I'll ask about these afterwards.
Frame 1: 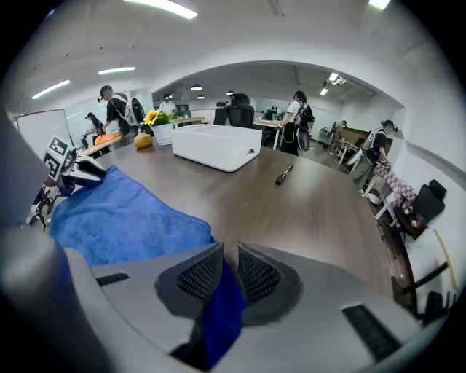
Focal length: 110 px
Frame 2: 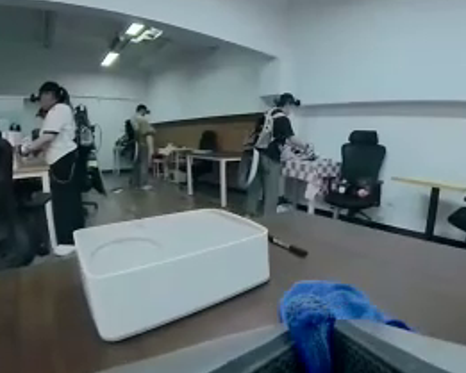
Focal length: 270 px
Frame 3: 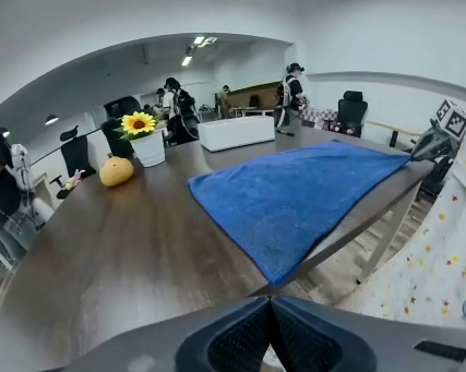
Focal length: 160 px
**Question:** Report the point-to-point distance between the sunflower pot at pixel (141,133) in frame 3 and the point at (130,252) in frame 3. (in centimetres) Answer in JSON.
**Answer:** {"estimate_cm": 38.4}

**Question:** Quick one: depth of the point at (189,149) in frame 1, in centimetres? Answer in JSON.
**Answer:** {"estimate_cm": 29.6}

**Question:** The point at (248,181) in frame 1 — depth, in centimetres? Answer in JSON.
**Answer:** {"estimate_cm": 23.8}

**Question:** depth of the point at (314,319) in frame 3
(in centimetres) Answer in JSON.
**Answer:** {"estimate_cm": 5.7}

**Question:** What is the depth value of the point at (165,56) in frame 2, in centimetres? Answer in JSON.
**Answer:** {"estimate_cm": 571.8}

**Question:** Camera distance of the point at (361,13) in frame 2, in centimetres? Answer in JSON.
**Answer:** {"estimate_cm": 242.5}

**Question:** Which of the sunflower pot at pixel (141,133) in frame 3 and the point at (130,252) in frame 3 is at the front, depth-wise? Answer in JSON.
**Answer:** {"estimate": "point at (130,252) in frame 3"}

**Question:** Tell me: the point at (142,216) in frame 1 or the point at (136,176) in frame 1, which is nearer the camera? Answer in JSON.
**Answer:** {"estimate": "point at (142,216) in frame 1"}

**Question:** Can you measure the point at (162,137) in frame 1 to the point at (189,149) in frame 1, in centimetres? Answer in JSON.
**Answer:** {"estimate_cm": 28.3}

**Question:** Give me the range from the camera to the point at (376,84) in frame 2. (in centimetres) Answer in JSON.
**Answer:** {"estimate_cm": 244.4}

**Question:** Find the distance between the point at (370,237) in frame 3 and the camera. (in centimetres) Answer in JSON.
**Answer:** {"estimate_cm": 98.7}

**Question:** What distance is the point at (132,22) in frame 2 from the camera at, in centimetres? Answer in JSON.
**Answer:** {"estimate_cm": 255.2}

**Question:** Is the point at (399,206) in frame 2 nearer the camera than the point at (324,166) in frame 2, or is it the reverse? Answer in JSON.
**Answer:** {"estimate": "point at (399,206) in frame 2"}

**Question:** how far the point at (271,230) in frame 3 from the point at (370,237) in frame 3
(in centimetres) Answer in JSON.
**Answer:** {"estimate_cm": 135.3}

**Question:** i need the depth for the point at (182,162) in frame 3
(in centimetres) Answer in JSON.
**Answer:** {"estimate_cm": 52.8}

